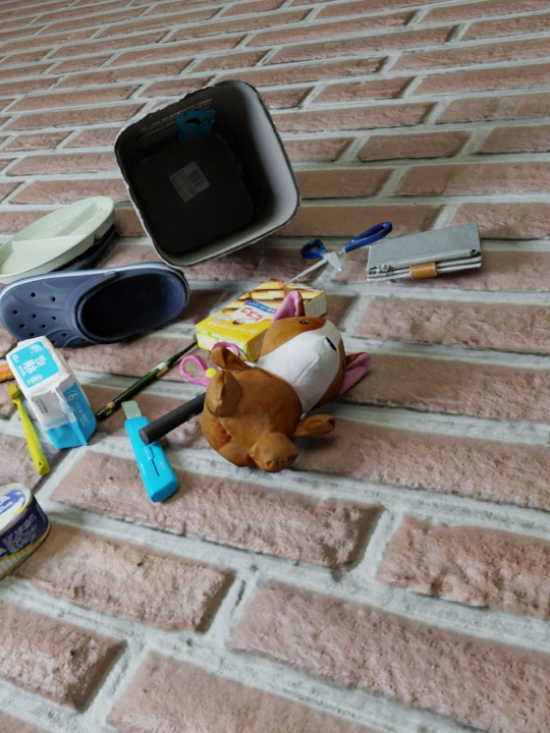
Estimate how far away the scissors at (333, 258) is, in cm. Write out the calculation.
Edge pixels: (287, 282), (392, 224)
Physical span parallel to the image plane ~ 15.0 cm
Apparent span = sqrt((392 - 287)**2 + (282 - 224)**2) = 120 px
Focal length ~ 930 px
Distance = focal length * physical span / apparent span = 930 * 15.0 / 120 = 116.2 cm
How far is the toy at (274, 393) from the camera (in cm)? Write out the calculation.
Edge pixels: (332, 322), (215, 451)
Physical span parallel to the image plane ~ 17.7 cm
Apparent span = sqrt((332 - 215)**2 + (451 - 322)**2) = 174 px
Distance = focal length * physical span / apparent span = 930 * 17.7 / 174 = 94.6 cm
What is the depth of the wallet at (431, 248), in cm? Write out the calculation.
Edge pixels: (366, 266), (480, 244)
Physical span parallel to the image plane ~ 13.8 cm
Apparent span = sqrt((480 - 366)**2 + (266 - 244)**2) = 116 px
Distance = focal length * physical span / apparent span = 930 * 13.8 / 116 = 110.6 cm
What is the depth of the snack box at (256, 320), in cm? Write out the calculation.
Edge pixels: (206, 350), (310, 288)
Physical span parallel to the image plane ~ 14.4 cm
Apparent span = sqrt((310 - 206)**2 + (350 - 288)**2) = 121 px
Distance = focal length * physical span / apparent span = 930 * 14.4 / 121 = 110.7 cm
